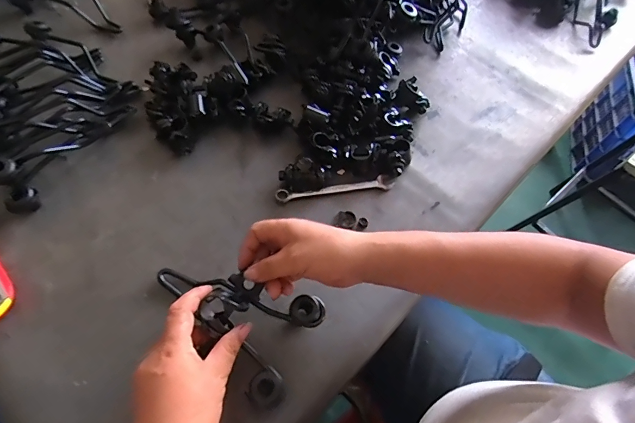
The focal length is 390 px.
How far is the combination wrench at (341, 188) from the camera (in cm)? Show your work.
Opposite edges: (275, 196), (392, 182)
True size across the line of sight ≈ 16.7 cm
Apparent size = √((392 − 275)² + (196 − 182)²) = 118 px
Distance = focal length × true size / apparent size = 390 × 16.7 / 118 = 55.2 cm
